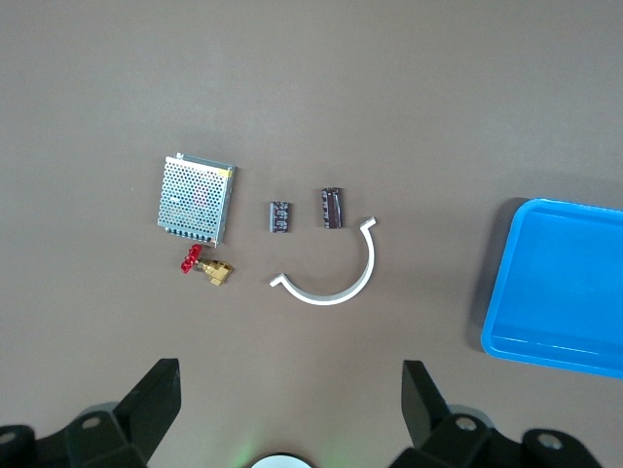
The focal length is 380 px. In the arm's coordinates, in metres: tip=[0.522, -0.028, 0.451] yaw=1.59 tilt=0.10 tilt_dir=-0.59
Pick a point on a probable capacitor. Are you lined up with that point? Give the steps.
Probable capacitor: pixel (332, 195)
Going straight down, the gripper lands at: (324, 228)
Error right in the picture ≈ 0.014 m
Error up in the picture ≈ 0.055 m
Picture right, in the arm's axes = (cos(yaw), sin(yaw)) = (cos(1.59), sin(1.59)) = (-0.019, 1.000)
Picture up, in the arm's axes = (-sin(yaw), cos(yaw)) = (-1.000, -0.019)
Move = error right × picture right + error up × picture up = 0.014 × (-0.019, 1.000) + 0.055 × (-1.000, -0.019) = (-0.055, 0.013) m
Target = tip + move = (0.522, -0.028) + (-0.055, 0.013) = (0.467, -0.015) m
Distance to move = √((-0.055)² + 0.013²) = 0.057 m
Lined up (within 0.02 m)? 0.057 ≥ 0.02, so no
